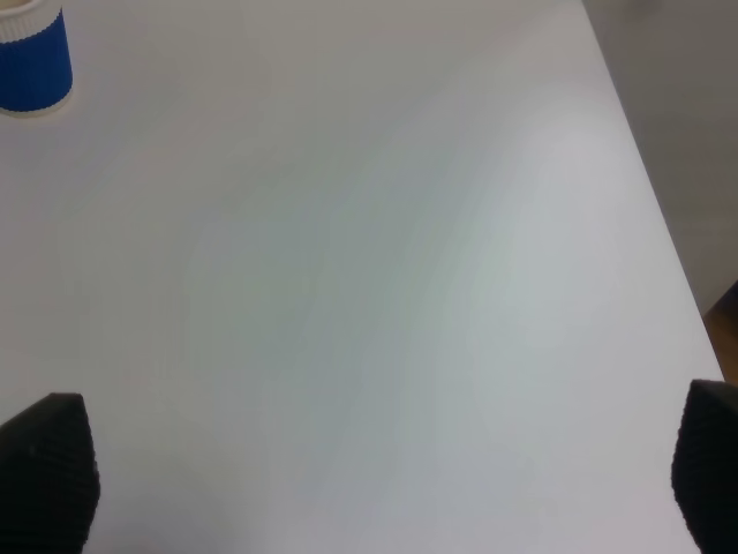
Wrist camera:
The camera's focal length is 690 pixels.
fingertip move to the blue-banded cup at pixel [31, 62]:
18 centimeters to the left, 4 centimeters up, 30 centimeters forward
